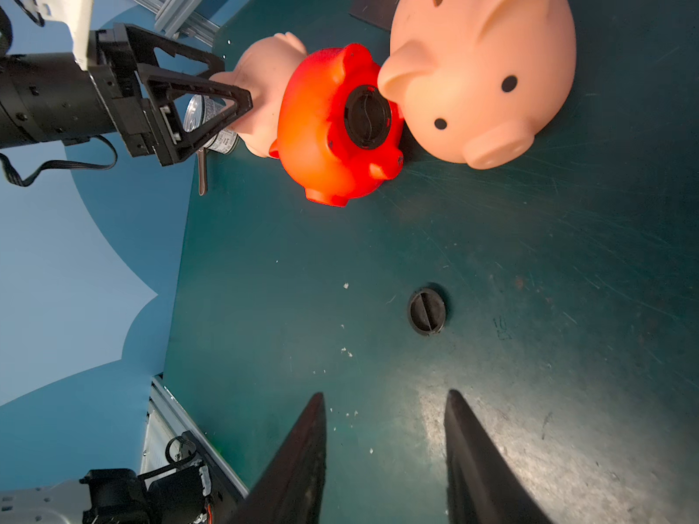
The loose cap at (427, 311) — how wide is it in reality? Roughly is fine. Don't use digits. three centimetres
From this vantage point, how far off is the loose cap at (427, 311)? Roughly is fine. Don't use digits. twenty-four centimetres
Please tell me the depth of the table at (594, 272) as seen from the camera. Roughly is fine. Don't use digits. eighteen centimetres
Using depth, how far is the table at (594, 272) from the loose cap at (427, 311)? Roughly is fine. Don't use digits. twelve centimetres
